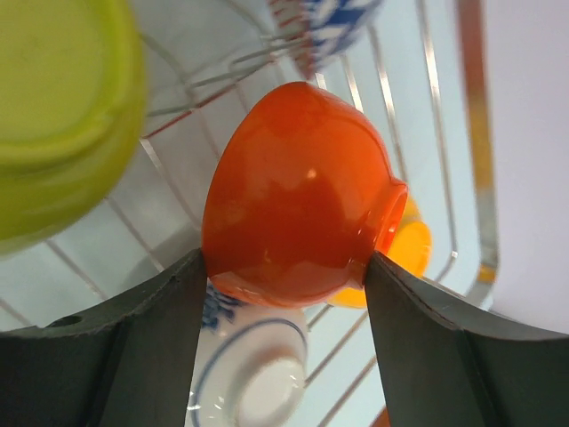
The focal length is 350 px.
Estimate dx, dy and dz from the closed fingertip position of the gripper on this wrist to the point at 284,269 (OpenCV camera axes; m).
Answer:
(0.000, 0.004, -0.017)

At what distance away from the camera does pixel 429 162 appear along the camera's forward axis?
34.7 centimetres

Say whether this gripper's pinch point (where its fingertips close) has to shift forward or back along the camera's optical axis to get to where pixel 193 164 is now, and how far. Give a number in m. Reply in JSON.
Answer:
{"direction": "forward", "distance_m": 0.053}

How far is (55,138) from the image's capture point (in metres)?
0.07

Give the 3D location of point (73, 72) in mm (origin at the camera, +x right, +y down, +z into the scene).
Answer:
(-45, -30, 72)

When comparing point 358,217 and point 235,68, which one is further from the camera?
point 235,68

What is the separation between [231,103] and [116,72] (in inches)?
5.18

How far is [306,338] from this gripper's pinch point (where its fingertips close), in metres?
0.08

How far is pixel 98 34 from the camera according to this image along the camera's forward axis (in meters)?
0.08

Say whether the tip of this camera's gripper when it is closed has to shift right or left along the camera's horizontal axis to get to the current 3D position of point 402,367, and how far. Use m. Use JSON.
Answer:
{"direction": "right", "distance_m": 0.032}

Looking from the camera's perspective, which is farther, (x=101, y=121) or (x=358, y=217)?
(x=358, y=217)

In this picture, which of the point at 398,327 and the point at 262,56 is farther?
the point at 262,56

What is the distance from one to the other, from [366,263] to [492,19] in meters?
0.30

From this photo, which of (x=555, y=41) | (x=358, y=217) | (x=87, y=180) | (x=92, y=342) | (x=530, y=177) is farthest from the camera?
(x=530, y=177)

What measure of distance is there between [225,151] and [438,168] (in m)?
0.29

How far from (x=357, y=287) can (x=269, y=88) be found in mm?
138

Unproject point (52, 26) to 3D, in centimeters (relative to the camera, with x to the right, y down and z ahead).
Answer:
(-4.8, -3.8, 7.0)

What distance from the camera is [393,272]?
112mm

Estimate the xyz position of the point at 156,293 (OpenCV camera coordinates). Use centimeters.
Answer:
(-3.6, 2.1, 9.5)

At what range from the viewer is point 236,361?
16.7 centimetres

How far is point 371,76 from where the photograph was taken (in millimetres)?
267

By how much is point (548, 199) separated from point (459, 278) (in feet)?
0.44

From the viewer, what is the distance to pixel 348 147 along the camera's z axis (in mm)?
134

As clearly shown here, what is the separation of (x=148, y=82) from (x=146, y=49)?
16 millimetres

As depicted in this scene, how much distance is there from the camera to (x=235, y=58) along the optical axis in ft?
0.66

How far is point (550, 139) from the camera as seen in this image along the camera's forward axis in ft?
1.14

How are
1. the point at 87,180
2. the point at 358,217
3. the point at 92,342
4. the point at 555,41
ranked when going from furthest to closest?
the point at 555,41, the point at 358,217, the point at 87,180, the point at 92,342
